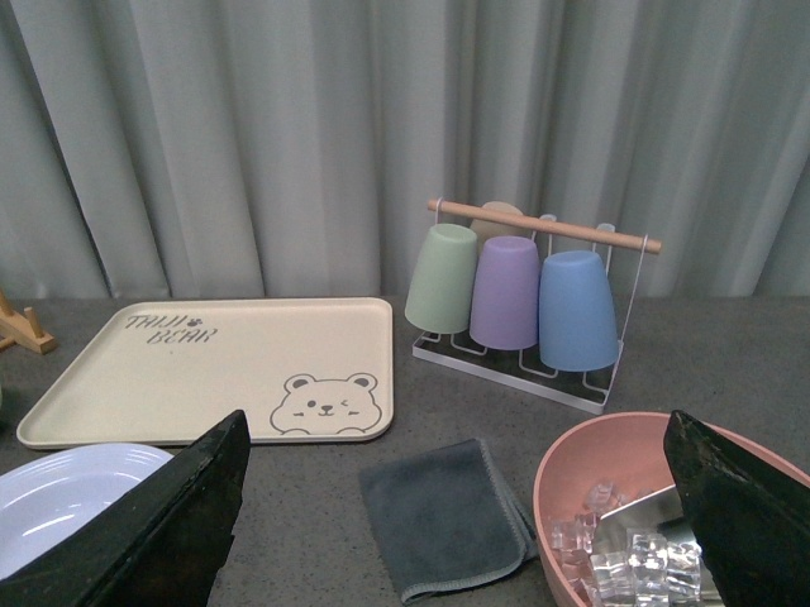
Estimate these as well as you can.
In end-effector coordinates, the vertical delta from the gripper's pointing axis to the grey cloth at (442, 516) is twenty-nine centimetres down.
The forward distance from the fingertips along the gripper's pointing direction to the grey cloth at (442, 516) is twenty centimetres.
